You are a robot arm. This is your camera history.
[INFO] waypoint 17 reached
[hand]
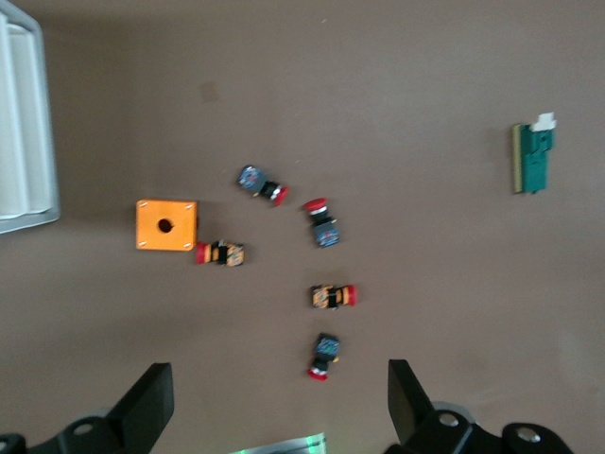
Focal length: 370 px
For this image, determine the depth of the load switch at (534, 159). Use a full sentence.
Relative to the camera, the load switch at (534, 159) sits at a depth of 63.6cm.
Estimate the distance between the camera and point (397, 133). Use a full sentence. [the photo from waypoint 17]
The z-distance from the camera to point (397, 133) is 62.7cm.
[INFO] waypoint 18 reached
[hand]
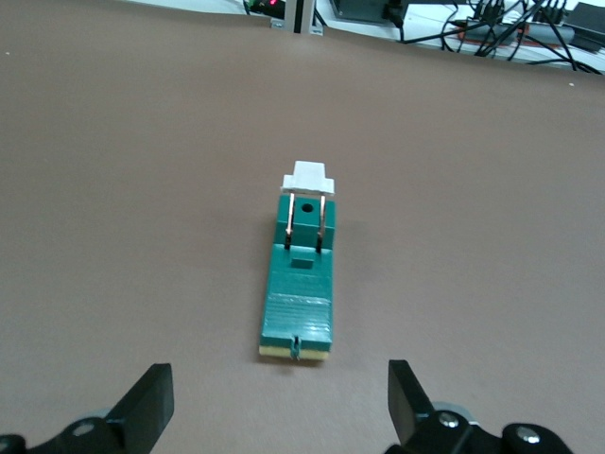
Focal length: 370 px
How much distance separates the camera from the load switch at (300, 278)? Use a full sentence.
From where the picture was taken, the load switch at (300, 278) is about 23.8cm away.
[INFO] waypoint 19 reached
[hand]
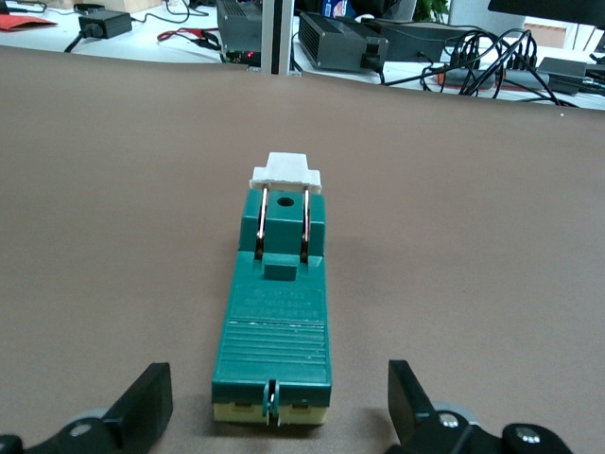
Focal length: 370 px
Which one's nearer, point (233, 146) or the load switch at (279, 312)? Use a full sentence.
Between point (233, 146) and the load switch at (279, 312), the lens is nearest to the load switch at (279, 312).
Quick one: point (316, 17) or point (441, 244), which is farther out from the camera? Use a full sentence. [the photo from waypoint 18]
Of the two, point (441, 244) and point (316, 17), the farther is point (316, 17).
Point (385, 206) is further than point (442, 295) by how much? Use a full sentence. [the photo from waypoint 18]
Point (385, 206) is farther from the camera than point (442, 295) by 5.4cm.
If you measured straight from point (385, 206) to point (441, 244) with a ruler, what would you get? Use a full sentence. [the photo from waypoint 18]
The distance from point (385, 206) to point (441, 244) is 6.0cm.
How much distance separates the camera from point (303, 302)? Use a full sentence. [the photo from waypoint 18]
The camera's distance to point (303, 302) comes out to 22.8cm.
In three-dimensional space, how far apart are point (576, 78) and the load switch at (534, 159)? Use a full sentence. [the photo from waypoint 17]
The direct distance between point (576, 78) and the load switch at (534, 159) works out to 17.7cm.
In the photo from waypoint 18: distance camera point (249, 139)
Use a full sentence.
The estimated depth of point (249, 139) from the camera is 37.2cm.
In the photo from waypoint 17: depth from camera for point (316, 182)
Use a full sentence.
From the lens, point (316, 182) is about 62.0cm away.
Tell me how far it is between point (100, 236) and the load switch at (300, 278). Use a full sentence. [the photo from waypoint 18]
The segment joining point (100, 236) and the load switch at (300, 278) has a length of 15.8cm.
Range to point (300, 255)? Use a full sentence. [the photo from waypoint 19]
Along the camera's viewing axis, point (300, 255) is 18.0cm out.
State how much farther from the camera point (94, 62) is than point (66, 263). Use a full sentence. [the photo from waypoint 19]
Behind point (66, 263), at a greater camera distance, sits point (94, 62), by 29.5cm.
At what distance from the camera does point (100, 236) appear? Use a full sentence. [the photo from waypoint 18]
The camera sees point (100, 236) at a depth of 27.6cm.
